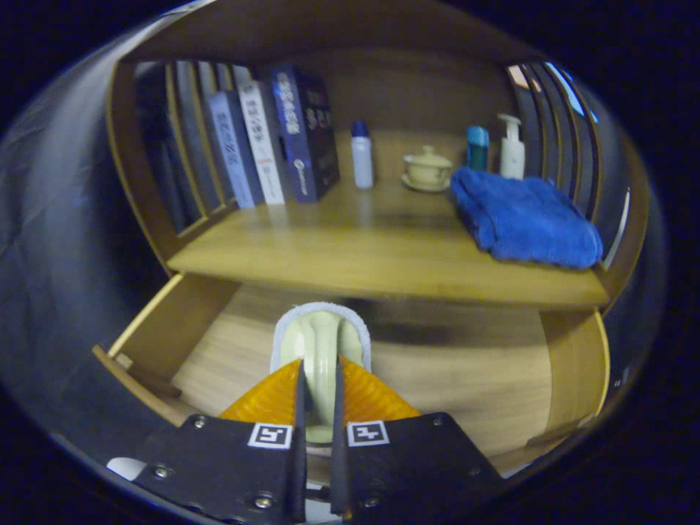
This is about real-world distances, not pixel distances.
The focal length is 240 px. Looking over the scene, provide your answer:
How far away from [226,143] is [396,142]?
0.303 meters

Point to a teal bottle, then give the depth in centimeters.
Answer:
(477, 148), 30.3 centimeters

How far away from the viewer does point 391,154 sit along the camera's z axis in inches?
16.55

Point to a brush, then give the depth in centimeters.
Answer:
[320,350], 13.8 centimeters

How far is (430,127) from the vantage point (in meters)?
0.365

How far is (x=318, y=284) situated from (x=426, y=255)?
11.3 cm

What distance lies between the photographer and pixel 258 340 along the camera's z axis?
0.306 metres

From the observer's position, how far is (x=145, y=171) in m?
0.192

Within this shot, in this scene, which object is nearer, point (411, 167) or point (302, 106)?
point (302, 106)

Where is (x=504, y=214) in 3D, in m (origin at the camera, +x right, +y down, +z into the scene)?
(0.160, -0.058, 0.203)

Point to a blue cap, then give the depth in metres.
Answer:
(360, 128), 0.340 metres

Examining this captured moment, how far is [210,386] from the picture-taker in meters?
0.235

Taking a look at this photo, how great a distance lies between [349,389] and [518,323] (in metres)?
0.352

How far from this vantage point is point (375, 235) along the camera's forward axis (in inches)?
10.65

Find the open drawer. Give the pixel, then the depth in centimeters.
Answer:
[433,379], 25.2 centimeters

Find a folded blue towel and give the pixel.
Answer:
(524,219)

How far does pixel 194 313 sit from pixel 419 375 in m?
0.324

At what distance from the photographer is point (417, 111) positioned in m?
0.349

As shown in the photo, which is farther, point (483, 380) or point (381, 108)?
point (381, 108)

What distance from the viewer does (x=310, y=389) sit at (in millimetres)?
116

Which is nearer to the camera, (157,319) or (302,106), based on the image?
(157,319)

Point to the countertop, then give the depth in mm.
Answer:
(360,255), 237 mm

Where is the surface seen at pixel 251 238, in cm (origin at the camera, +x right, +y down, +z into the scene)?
(-12.2, -3.6, 28.0)
